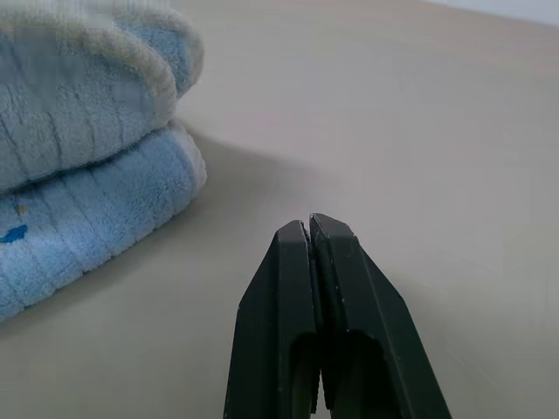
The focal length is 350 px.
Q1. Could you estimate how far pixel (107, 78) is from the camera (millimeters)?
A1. It's about 104 millimeters away.

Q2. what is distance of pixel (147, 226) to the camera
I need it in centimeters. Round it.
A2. It's roughly 14 centimeters from the lens.

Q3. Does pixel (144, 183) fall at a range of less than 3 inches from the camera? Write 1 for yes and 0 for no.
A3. 0

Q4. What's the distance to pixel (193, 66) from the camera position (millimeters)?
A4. It's 132 millimeters away.

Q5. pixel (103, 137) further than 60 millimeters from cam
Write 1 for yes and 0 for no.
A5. 1

